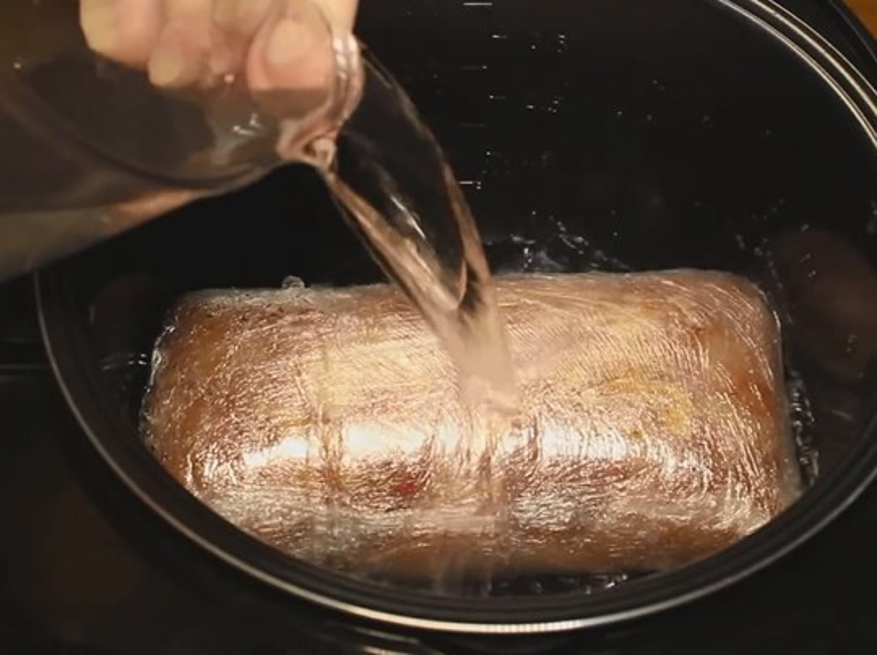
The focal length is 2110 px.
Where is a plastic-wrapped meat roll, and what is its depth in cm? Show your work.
Location: (398, 423)
Endpoints: (145, 423), (788, 433)
Size in pixels = sqrt((788 - 145)**2 + (433 - 423)**2) = 643 px
Actual size ~ 24.5 cm
Depth = focal length * actual size / size in pixels = 2110 * 24.5 / 643 = 80.4 cm
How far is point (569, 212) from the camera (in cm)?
90.1
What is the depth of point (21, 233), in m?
0.683
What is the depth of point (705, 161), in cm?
86.4
